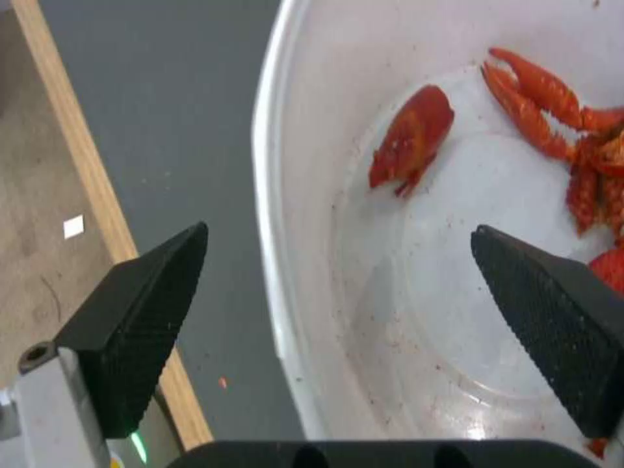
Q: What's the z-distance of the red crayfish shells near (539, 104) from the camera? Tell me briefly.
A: Approximately 177 mm.
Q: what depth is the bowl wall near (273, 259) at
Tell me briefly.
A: 86 mm.
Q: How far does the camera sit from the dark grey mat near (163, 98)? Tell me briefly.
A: Depth: 205 mm.
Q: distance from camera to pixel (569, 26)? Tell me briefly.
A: Estimated at 168 mm.
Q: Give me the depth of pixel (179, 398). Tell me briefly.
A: Somewhere near 166 mm.
